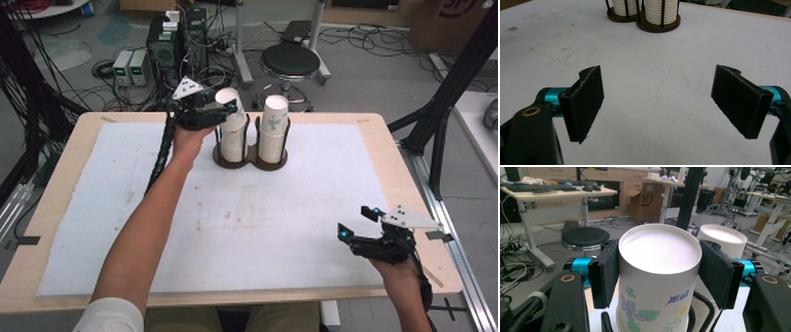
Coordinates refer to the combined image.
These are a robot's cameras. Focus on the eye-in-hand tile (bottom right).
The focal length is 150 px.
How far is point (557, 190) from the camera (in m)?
1.149
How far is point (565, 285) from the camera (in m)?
0.065
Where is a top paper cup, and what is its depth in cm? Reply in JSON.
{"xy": [658, 273], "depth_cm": 7.6}
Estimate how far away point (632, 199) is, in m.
2.482
